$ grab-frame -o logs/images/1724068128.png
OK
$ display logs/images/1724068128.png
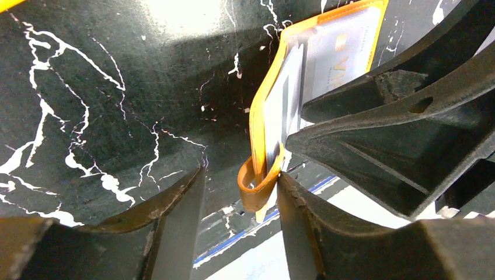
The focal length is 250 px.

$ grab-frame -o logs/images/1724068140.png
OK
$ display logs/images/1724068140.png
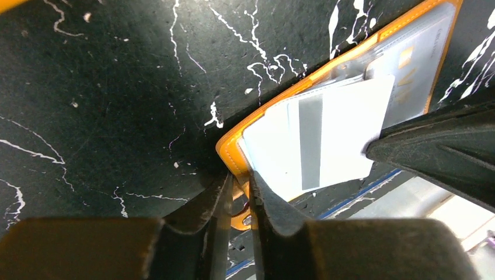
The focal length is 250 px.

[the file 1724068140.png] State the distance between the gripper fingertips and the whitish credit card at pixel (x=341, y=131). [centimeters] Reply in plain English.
It measures 6.4 cm.

